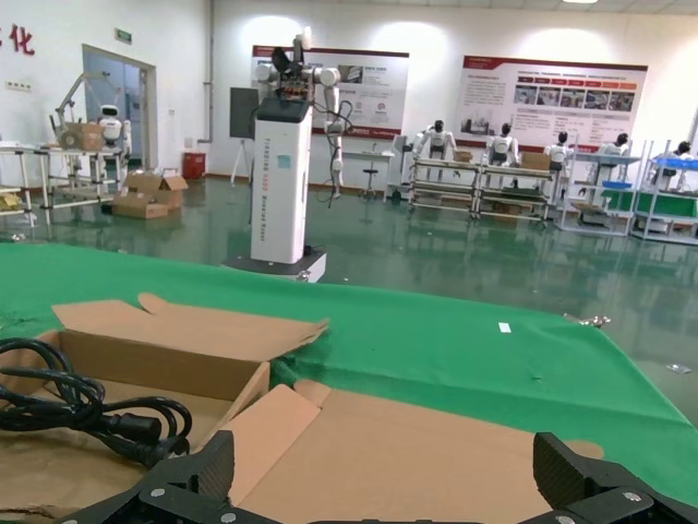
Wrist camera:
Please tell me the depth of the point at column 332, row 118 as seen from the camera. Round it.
Depth: 2.8 meters.
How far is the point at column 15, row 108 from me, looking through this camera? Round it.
Roughly 4.5 meters.
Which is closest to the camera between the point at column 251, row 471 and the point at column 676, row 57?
The point at column 251, row 471, I think.
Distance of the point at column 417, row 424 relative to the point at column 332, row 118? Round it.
About 2.6 meters.
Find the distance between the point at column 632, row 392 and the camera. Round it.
0.5 meters.
